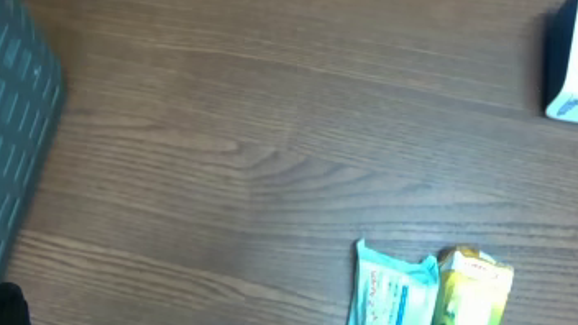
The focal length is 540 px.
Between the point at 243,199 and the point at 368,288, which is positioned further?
the point at 243,199

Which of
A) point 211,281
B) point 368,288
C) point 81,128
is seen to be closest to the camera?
point 368,288

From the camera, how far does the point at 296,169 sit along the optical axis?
1.671 feet

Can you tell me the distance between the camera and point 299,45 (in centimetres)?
54.0

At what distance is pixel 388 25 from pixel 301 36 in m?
0.091

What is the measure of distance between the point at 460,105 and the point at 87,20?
1.284 ft

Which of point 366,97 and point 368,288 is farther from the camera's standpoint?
point 366,97

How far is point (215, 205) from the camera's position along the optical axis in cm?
50.2

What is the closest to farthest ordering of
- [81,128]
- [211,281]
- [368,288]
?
1. [368,288]
2. [211,281]
3. [81,128]

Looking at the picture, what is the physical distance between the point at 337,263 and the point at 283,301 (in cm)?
5.9

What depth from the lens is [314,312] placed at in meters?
0.479

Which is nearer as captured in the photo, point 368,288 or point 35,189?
point 368,288

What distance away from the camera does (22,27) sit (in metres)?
0.396

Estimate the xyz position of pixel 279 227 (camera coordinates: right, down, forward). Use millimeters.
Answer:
(-8, 59, 497)

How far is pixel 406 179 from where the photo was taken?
1.658 ft

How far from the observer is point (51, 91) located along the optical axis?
471mm

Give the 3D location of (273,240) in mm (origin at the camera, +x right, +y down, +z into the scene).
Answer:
(-14, 71, 494)

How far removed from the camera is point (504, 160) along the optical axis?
1.668ft

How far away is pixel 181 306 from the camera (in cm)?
48.2

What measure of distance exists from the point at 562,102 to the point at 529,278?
16.3 cm

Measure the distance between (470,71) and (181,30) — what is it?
298 mm

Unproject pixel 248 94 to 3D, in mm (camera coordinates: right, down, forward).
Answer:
(-40, -68, 528)
